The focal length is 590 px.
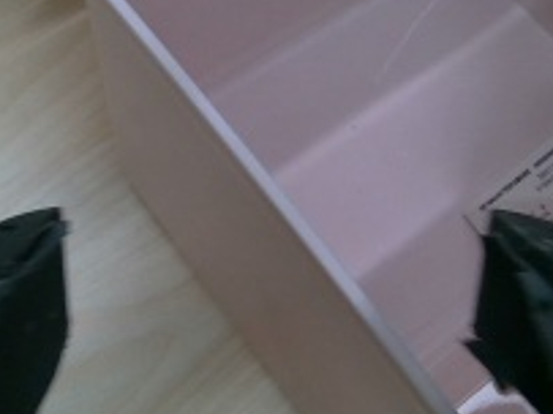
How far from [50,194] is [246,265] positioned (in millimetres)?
111

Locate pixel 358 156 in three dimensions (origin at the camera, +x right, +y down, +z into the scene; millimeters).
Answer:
(34, -21, 257)

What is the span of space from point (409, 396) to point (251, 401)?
11.7 centimetres

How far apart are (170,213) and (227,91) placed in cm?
7.6

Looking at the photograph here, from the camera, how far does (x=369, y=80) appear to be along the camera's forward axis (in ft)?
0.890

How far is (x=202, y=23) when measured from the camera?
22.0 cm

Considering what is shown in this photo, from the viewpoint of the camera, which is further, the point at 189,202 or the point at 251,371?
the point at 251,371

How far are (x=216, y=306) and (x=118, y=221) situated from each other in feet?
0.168

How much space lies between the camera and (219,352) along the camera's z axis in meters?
0.220

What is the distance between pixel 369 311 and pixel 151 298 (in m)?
0.134

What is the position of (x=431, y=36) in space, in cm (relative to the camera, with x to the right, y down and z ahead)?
(7.2, -8.0, 28.6)

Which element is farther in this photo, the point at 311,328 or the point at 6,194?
the point at 6,194

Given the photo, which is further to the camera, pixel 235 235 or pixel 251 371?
pixel 251 371

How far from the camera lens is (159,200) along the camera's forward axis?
0.668 ft

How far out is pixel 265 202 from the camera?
0.371ft

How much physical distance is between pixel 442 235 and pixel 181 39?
132 mm

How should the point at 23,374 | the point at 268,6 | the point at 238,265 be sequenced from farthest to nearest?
the point at 268,6, the point at 238,265, the point at 23,374

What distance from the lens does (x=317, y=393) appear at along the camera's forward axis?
0.582ft

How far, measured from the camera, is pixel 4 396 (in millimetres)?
71

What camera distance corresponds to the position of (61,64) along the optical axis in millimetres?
250

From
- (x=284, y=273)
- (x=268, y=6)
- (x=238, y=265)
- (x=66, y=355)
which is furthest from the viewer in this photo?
(x=268, y=6)

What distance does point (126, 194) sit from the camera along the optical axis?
235mm

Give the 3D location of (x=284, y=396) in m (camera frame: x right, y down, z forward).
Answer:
(0.003, 0.070, 0.219)
